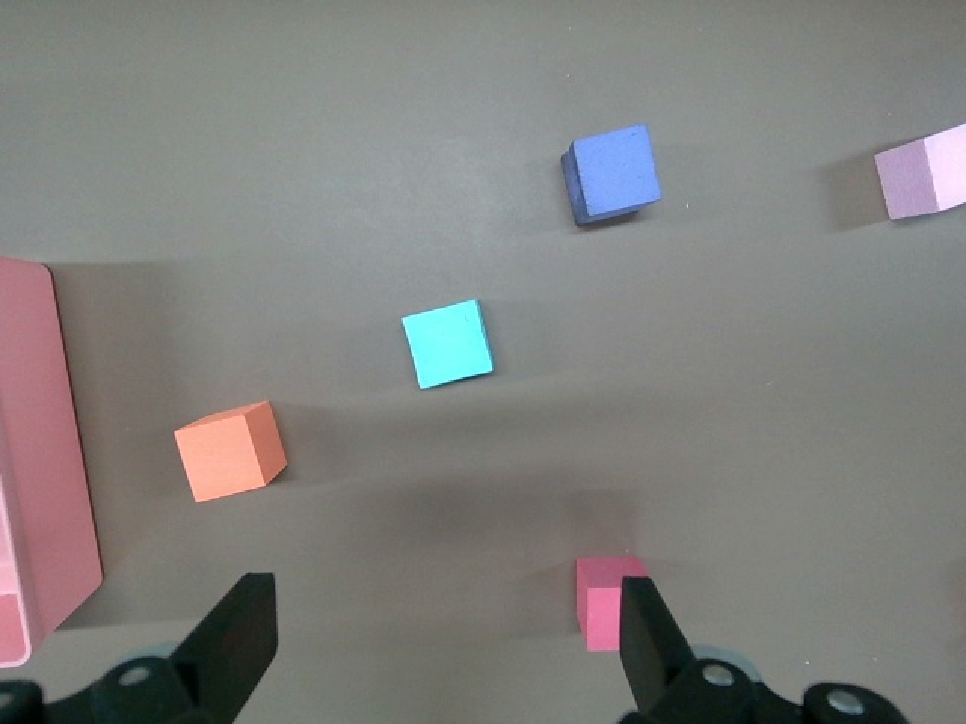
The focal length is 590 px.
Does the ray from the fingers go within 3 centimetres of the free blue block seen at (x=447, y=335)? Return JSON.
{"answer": false}
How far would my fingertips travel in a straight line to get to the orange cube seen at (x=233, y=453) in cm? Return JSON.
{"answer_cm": 36.4}
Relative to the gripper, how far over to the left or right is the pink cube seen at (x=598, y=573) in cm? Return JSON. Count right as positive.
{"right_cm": 11.0}
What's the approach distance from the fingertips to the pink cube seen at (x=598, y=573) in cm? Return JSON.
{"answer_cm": 35.1}
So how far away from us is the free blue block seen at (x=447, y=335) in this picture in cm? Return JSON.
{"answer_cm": 46.6}
